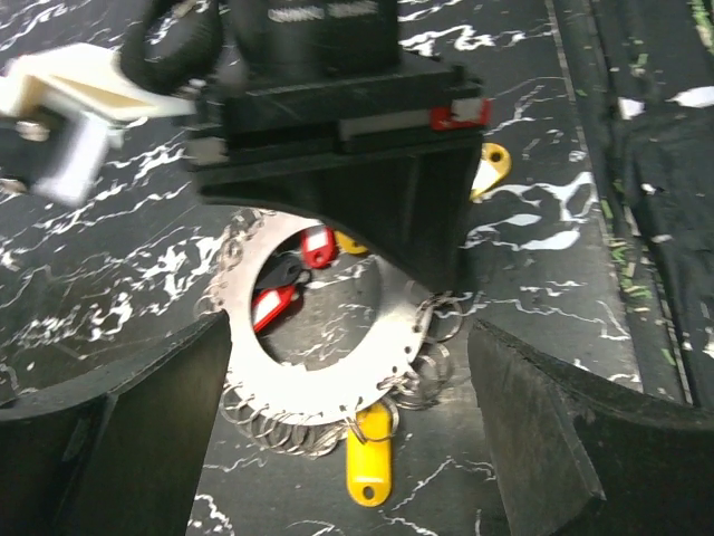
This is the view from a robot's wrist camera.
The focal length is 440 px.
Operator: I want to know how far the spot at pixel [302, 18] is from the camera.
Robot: ~4.7 in
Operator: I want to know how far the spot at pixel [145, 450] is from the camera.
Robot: ~3.5 in
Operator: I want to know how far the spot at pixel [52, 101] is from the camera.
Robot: ~4.9 in
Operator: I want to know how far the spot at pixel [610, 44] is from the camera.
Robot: ~9.4 in
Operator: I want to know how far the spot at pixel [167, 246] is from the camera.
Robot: ~12.8 in
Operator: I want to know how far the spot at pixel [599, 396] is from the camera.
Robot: ~3.2 in
